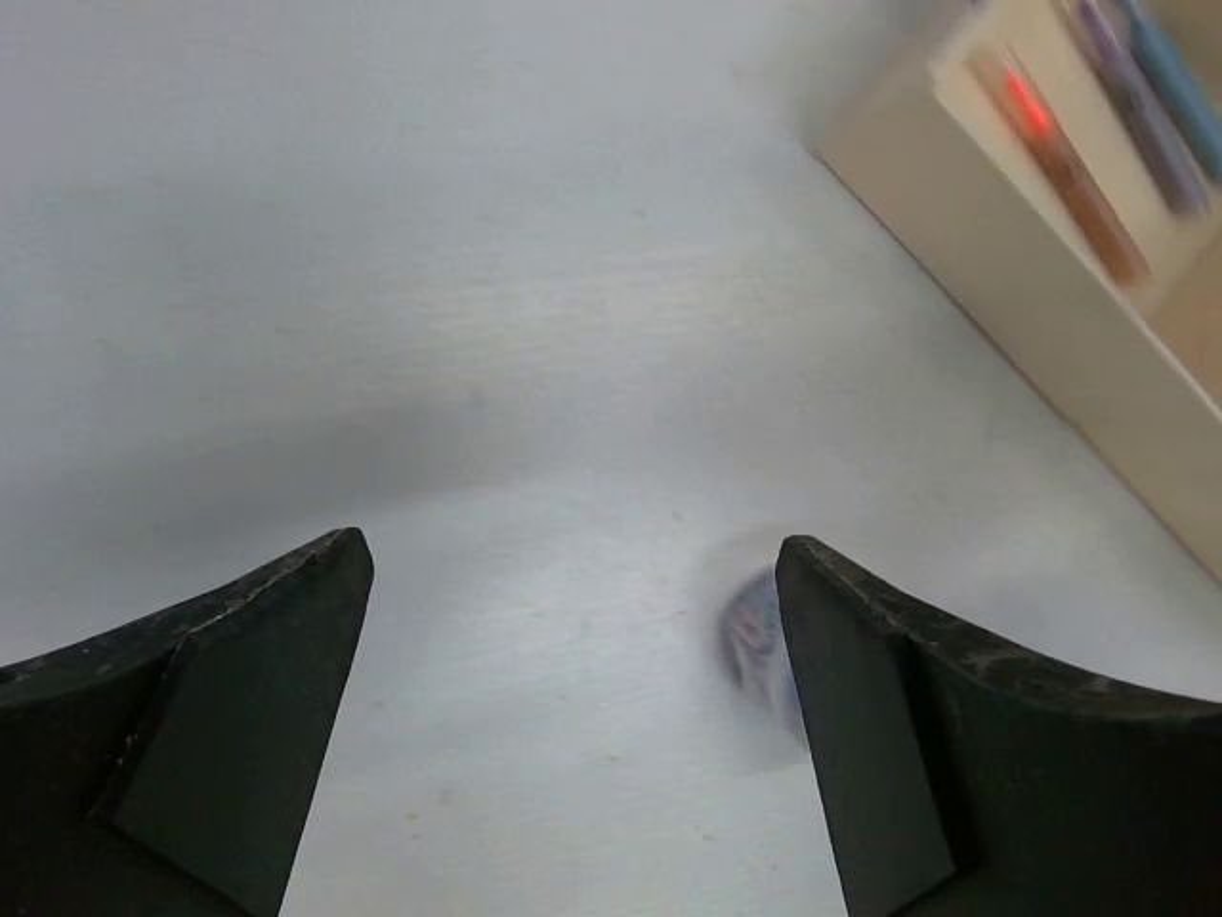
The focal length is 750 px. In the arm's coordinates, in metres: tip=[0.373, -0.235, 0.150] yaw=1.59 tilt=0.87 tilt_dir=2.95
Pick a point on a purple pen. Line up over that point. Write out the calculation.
Purple pen: at (1152, 128)
Spot straight below the gripper: (498, 495)
Gap right in the picture: about 0.267 m
Gap up in the picture: about 0.150 m
Picture right, in the arm's axes = (cos(yaw), sin(yaw)) = (cos(1.59), sin(1.59)) = (-0.019, 1.000)
Picture up, in the arm's axes = (-sin(yaw), cos(yaw)) = (-1.000, -0.019)
Move = gap right * picture right + gap up * picture up = 0.267 * (-0.019, 1.000) + 0.150 * (-1.000, -0.019) = (-0.155, 0.264) m
Target = tip + move = (0.373, -0.235) + (-0.155, 0.264) = (0.218, 0.029) m
Distance to move = sqrt((-0.155)^2 + 0.264^2) = 0.306 m
Lined up to begin with (within 0.02 m)? 0.306 >= 0.02, so no
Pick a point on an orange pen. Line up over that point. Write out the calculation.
Orange pen: at (1003, 77)
Spot straight below the gripper: (498, 495)
Gap right in the picture: about 0.199 m
Gap up in the picture: about 0.166 m
Picture right, in the arm's axes = (cos(yaw), sin(yaw)) = (cos(1.59), sin(1.59)) = (-0.019, 1.000)
Picture up, in the arm's axes = (-sin(yaw), cos(yaw)) = (-1.000, -0.019)
Move = gap right * picture right + gap up * picture up = 0.199 * (-0.019, 1.000) + 0.166 * (-1.000, -0.019) = (-0.170, 0.196) m
Target = tip + move = (0.373, -0.235) + (-0.170, 0.196) = (0.203, -0.039) m
Distance to move = sqrt((-0.170)^2 + 0.196^2) = 0.259 m
Lined up to begin with (within 0.02 m)? 0.259 >= 0.02, so no
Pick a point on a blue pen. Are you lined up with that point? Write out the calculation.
Blue pen: at (1156, 52)
Spot straight below the gripper: (498, 495)
Gap right in the picture: about 0.264 m
Gap up in the picture: about 0.179 m
Picture right, in the arm's axes = (cos(yaw), sin(yaw)) = (cos(1.59), sin(1.59)) = (-0.019, 1.000)
Picture up, in the arm's axes = (-sin(yaw), cos(yaw)) = (-1.000, -0.019)
Move = gap right * picture right + gap up * picture up = 0.264 * (-0.019, 1.000) + 0.179 * (-1.000, -0.019) = (-0.184, 0.261) m
Target = tip + move = (0.373, -0.235) + (-0.184, 0.261) = (0.189, 0.026) m
Distance to move = sqrt((-0.184)^2 + 0.261^2) = 0.319 m
Lined up (within 0.02 m)? 0.319 >= 0.02, so no
